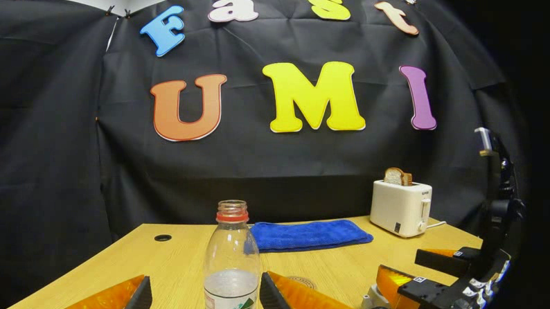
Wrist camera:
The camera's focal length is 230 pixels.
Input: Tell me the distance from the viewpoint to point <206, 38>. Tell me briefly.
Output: Measured from the camera, point <206, 38> is 76.7 centimeters away.
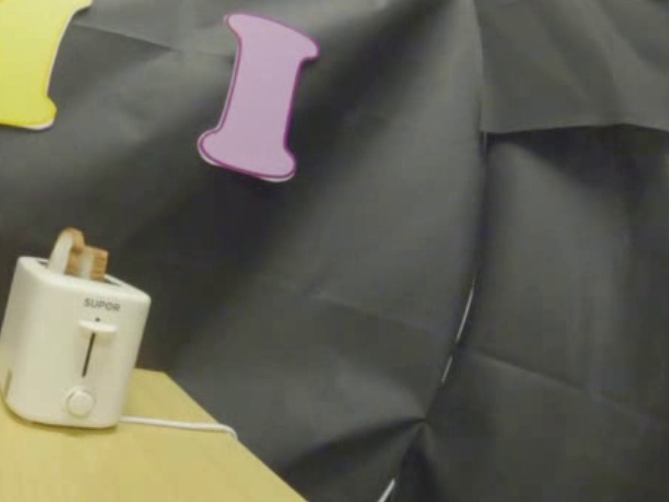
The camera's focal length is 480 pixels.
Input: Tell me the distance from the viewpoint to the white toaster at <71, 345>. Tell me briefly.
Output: Measured from the camera, the white toaster at <71, 345> is 38.2 centimeters away.
